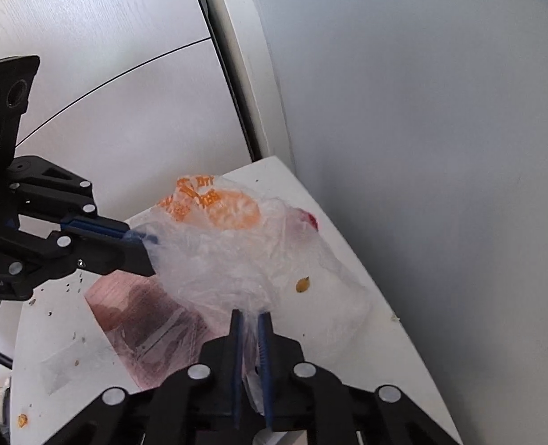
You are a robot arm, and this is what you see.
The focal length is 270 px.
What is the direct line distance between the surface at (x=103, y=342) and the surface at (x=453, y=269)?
Around 26.5 centimeters.
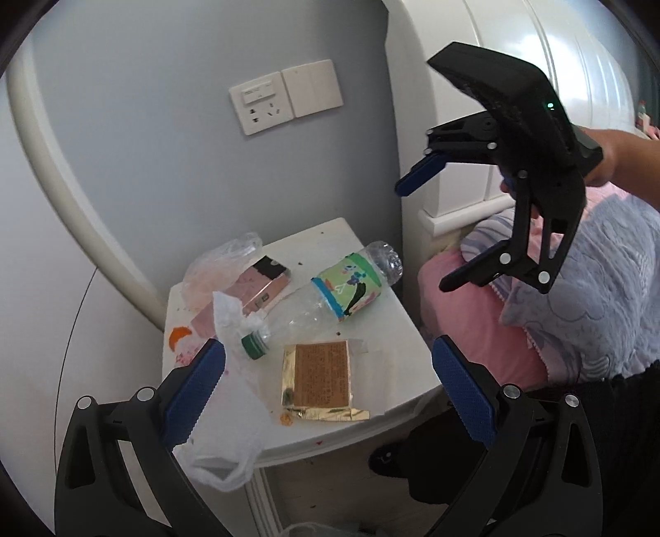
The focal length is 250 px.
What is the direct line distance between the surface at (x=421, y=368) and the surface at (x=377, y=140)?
Around 40.9 centimeters.
